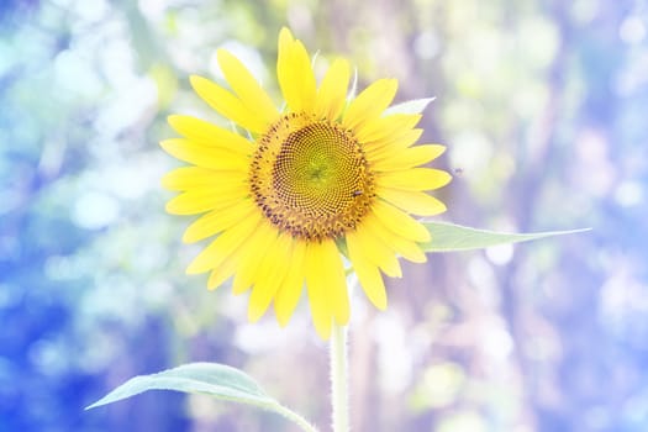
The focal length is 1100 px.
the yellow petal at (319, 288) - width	1.1 cm.
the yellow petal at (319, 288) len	4.6 cm.
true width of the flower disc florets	6.1 cm.
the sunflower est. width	13.6 cm.
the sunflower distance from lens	52.9 cm.
